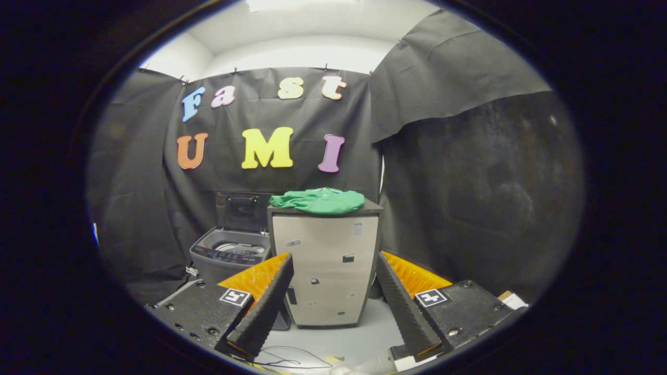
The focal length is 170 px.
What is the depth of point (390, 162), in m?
1.063
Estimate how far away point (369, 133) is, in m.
1.139
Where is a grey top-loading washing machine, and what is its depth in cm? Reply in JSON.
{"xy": [229, 255], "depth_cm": 53.0}
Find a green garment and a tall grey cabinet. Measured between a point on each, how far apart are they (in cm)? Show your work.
Green garment: pixel (319, 201), depth ≈ 56.8 cm
Tall grey cabinet: pixel (325, 271), depth ≈ 55.4 cm
Offset across the image ≈ 30.3 cm
Depth offset = 56.8 − 55.4 = 1.4 cm
Total distance = √(offset across the image² + depth offset²) = √(30.3² + 1.4²) = 30.3 cm
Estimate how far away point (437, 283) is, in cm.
8.1
